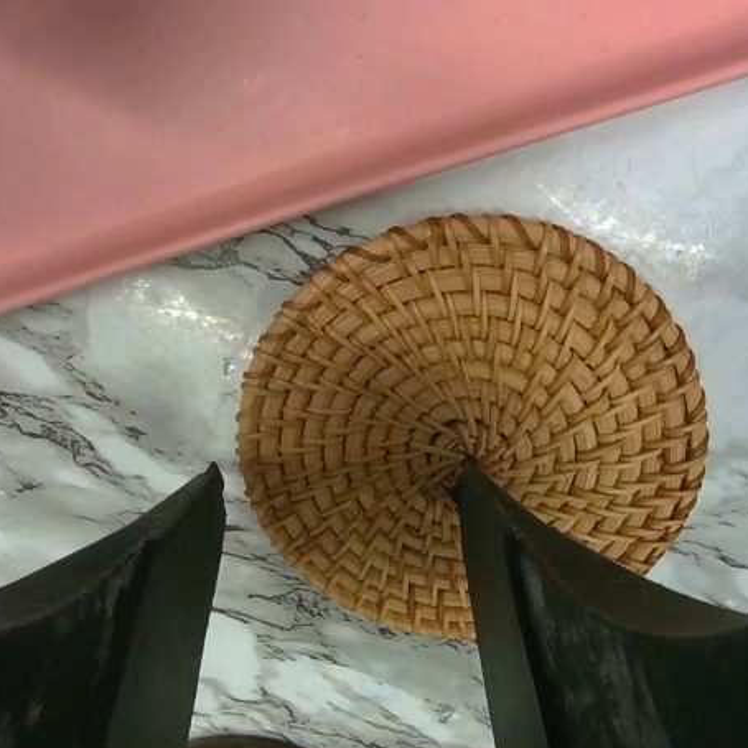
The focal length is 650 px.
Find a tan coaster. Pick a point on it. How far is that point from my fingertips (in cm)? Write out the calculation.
Where the fingertips would meet: at (340, 484), depth ~ 14.9 cm
Tan coaster: at (500, 341), depth ~ 14.0 cm
Ahead = object depth - fingertip depth = 14.0 - 14.9 = -0.9 cm
Right of the fingertips ~ 3.5 cm
Down from the fingertips ~ -3.2 cm
Total distance = sqrt(ahead**2 + right**2 + down**2) = sqrt((-0.9)**2 + 3.5**2 + (-3.2)**2) = 4.8 cm
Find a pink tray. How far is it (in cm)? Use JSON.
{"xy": [35, 149], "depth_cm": 13.5}
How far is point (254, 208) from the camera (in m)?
0.133
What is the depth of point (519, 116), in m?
0.124
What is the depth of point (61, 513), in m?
0.172
